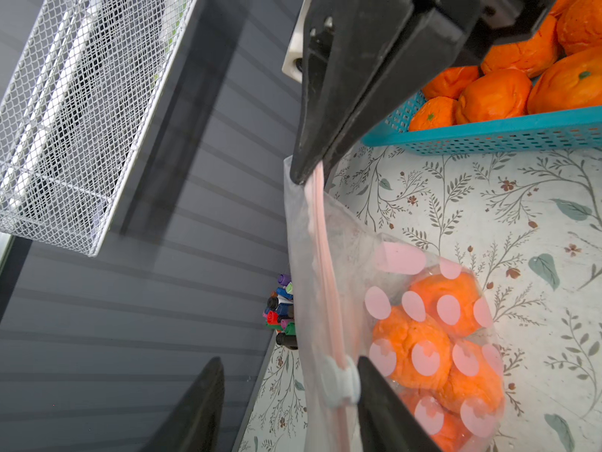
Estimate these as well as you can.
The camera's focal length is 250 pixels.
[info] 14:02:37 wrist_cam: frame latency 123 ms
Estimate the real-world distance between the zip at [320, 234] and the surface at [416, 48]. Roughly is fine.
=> 7 cm
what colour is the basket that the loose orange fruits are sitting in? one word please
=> teal
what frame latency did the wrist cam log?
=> the wrist cam logged a frame latency of 123 ms.
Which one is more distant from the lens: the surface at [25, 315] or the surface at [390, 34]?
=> the surface at [25, 315]
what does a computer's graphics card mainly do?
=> renders images for the display
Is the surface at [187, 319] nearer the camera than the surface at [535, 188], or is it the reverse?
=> the surface at [535, 188]
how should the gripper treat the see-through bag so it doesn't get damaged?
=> pull gently, don't tear it
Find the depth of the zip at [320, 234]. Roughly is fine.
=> 11 cm
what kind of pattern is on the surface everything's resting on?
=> leafy, floral print on white
